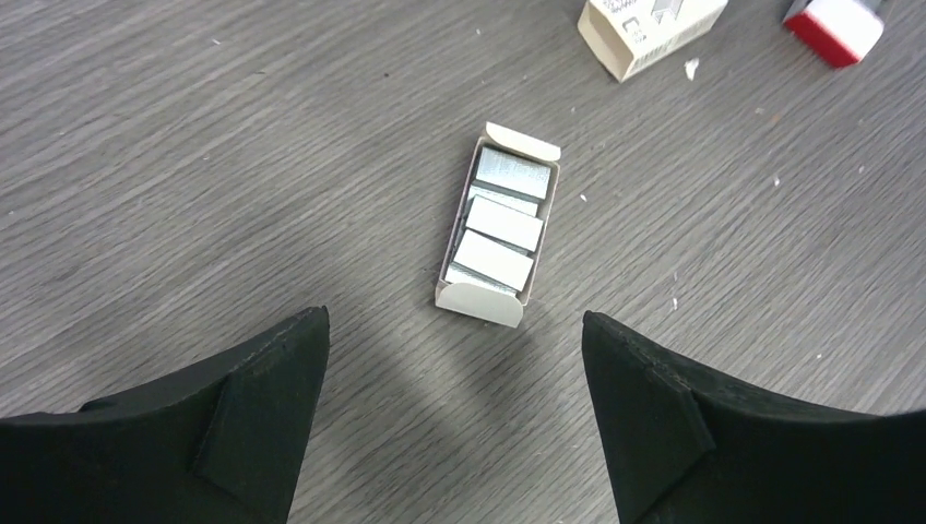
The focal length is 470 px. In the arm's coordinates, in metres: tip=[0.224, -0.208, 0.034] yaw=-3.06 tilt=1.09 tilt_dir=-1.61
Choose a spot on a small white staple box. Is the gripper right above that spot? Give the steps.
Small white staple box: pixel (487, 302)
Where the gripper would land: (443, 326)
Error right in the picture ≈ 0.012 m
Error up in the picture ≈ 0.006 m
Picture right, in the arm's axes = (cos(yaw), sin(yaw)) = (cos(-3.06), sin(-3.06)) = (-0.997, -0.082)
Picture up, in the arm's axes = (-sin(yaw), cos(yaw)) = (0.082, -0.997)
Move = error right * picture right + error up * picture up = 0.012 * (-0.997, -0.082) + 0.006 * (0.082, -0.997) = (-0.011, -0.007) m
Target = tip + move = (0.224, -0.208) + (-0.011, -0.007) = (0.213, -0.215) m
Length of the move = sqrt((-0.011)^2 + (-0.007)^2) = 0.013 m
Lined up (within 0.02 m)? 0.013 < 0.02, so yes
